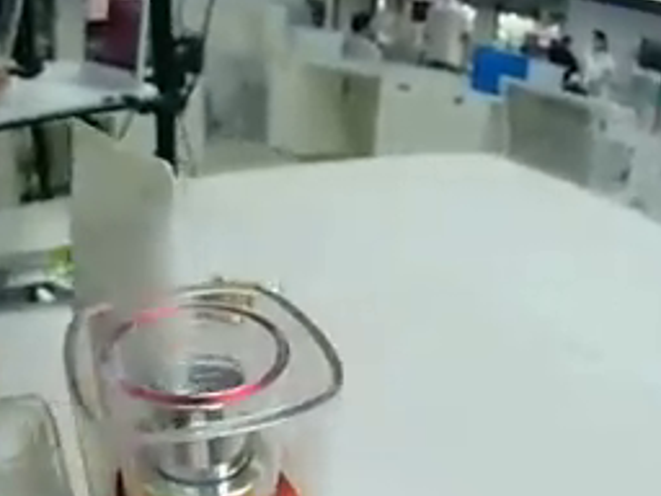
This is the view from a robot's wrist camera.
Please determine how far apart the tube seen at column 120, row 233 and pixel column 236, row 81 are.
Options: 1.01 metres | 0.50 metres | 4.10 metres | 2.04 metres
4.10 metres
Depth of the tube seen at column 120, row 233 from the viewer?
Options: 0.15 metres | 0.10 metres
0.10 metres
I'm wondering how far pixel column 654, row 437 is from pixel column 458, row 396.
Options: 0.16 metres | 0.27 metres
0.16 metres
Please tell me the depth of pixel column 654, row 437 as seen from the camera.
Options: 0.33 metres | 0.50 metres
0.33 metres
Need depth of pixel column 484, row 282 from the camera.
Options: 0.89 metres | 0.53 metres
0.53 metres
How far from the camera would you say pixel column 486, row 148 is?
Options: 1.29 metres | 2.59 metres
2.59 metres
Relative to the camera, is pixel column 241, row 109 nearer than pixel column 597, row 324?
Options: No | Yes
No
